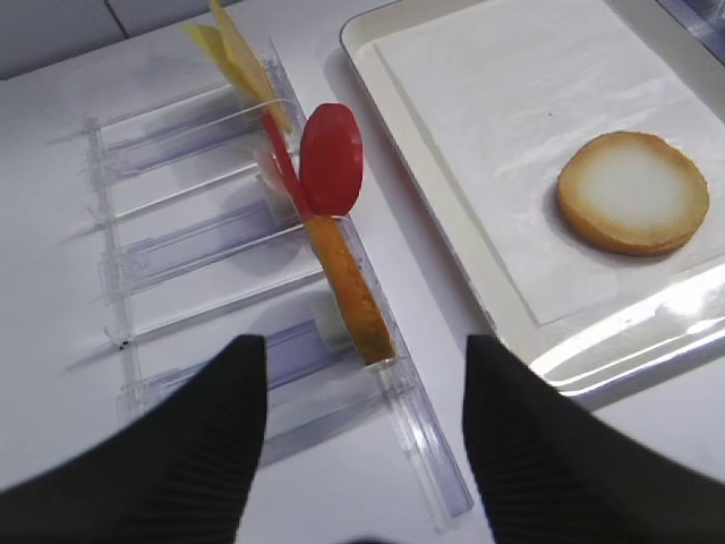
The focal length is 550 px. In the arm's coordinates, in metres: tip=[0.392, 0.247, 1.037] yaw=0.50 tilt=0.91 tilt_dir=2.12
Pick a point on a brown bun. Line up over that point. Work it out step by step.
Brown bun: at (632, 195)
Going straight down, the gripper lands at: (393, 500)
Offset right in the picture ≈ 0.170 m
Offset up in the picture ≈ 0.184 m
Picture right, in the arm's axes = (cos(yaw), sin(yaw)) = (cos(0.50), sin(0.50)) = (0.878, 0.479)
Picture up, in the arm's axes = (-sin(yaw), cos(yaw)) = (-0.479, 0.878)
Move = offset right · picture right + offset up · picture up = 0.170 · (0.878, 0.479) + 0.184 · (-0.479, 0.878) = (0.061, 0.243) m
Goal = tip + move = (0.392, 0.247) + (0.061, 0.243) = (0.453, 0.490) m
Distance to move = √(0.061² + 0.243²) = 0.251 m
Lined up to begin with (within 0.02 m)? 0.251 ≥ 0.02, so no
